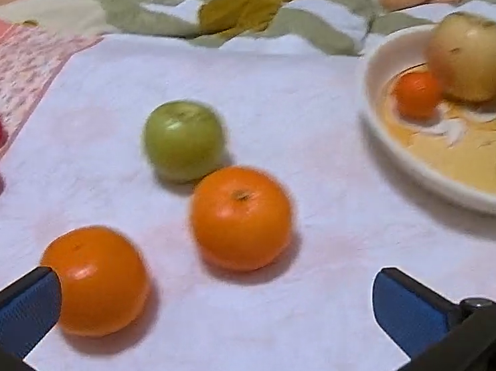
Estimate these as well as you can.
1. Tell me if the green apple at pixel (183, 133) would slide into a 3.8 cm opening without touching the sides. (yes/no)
no
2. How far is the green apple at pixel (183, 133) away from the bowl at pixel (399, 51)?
approximately 20 cm
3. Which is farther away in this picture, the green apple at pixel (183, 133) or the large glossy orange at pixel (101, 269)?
the green apple
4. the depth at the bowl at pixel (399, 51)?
approximately 37 cm
